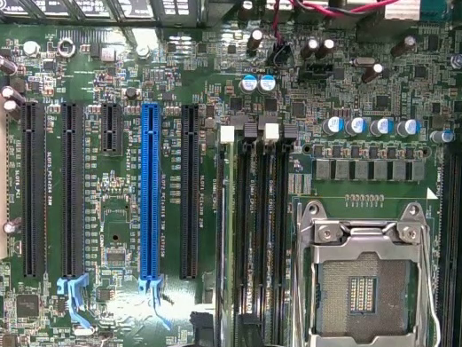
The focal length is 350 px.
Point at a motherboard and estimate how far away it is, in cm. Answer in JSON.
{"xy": [112, 235], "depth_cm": 19.0}
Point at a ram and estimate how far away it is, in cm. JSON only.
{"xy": [231, 242], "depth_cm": 19.0}
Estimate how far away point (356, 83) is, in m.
0.19
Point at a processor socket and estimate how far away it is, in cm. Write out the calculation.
Position in the image: (364, 287)
Opposite edges: (293, 288), (431, 292)
Size in the image = sqrt((431 - 293)^2 + (292 - 288)^2) = 138 px
Actual size ≈ 7.9 cm
Depth = focal length * actual size / size in the image = 350 * 7.9 / 138 = 20.0 cm
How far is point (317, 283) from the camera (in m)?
0.19
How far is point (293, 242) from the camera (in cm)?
19.2
